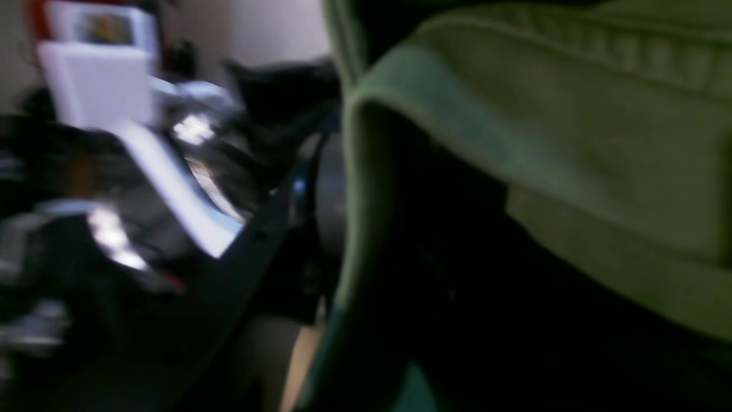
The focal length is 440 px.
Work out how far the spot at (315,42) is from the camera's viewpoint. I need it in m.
0.319 meters
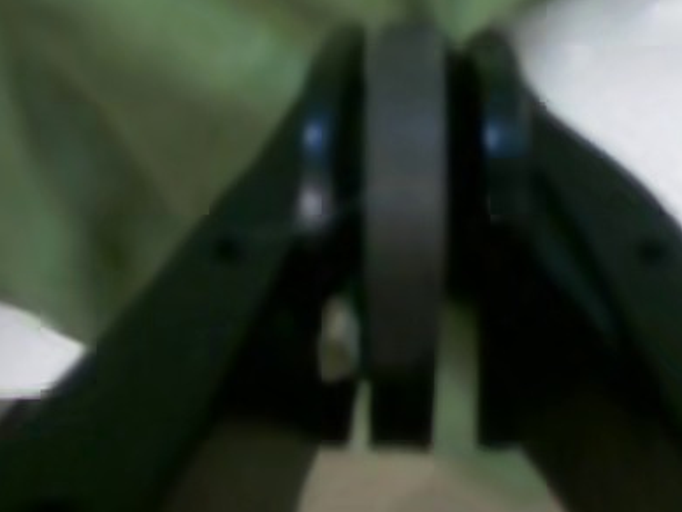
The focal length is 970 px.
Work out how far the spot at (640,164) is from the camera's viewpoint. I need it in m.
0.158 meters
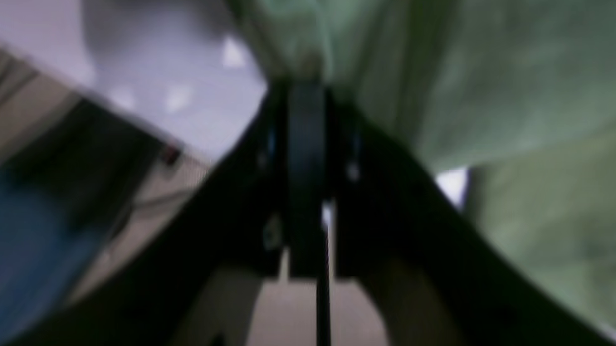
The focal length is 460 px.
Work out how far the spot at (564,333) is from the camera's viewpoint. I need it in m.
0.055 meters
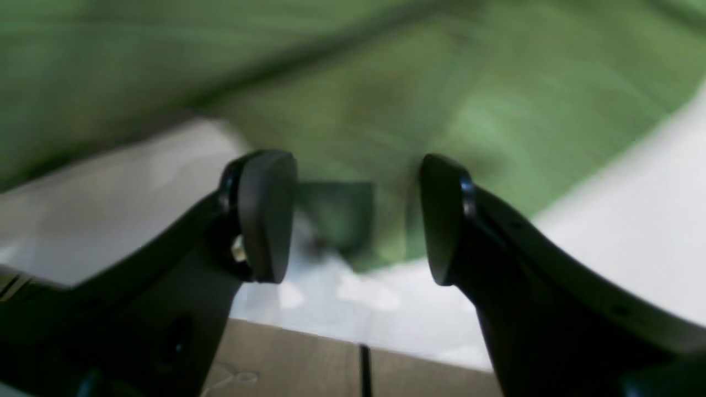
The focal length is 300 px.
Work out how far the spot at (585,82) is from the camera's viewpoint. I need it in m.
0.139 meters
